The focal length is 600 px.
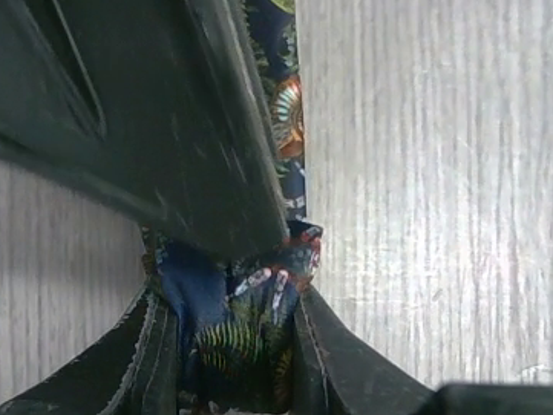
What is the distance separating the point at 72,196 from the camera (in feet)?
0.508

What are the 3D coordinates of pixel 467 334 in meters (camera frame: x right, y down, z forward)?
(0.049, 0.033, 0.155)

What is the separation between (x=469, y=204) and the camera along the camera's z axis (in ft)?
0.516

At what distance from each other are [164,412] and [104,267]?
0.225 ft

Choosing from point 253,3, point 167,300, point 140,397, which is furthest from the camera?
point 253,3

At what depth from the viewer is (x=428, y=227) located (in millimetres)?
157

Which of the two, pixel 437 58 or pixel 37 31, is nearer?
pixel 37 31

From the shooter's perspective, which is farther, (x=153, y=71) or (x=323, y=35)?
(x=323, y=35)

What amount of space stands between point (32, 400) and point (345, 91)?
0.366 feet

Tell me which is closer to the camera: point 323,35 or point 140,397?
point 140,397

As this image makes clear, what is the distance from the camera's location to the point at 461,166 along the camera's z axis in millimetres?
158

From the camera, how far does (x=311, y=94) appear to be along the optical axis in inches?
6.21

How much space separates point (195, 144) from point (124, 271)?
0.243 ft

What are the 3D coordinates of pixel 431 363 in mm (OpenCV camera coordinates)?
(39, 40, 155)

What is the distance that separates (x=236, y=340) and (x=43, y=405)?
5.6 centimetres

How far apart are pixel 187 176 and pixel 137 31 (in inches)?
0.91

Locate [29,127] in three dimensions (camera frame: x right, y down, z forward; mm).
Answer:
(-36, -12, 86)

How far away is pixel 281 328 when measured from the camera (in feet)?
0.404

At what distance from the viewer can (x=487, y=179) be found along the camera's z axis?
0.158 metres

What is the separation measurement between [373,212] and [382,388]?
0.080 meters

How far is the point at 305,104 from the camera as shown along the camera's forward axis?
158 millimetres

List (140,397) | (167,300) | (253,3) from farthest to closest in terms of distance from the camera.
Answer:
(253,3), (167,300), (140,397)

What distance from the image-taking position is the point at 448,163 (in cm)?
15.8
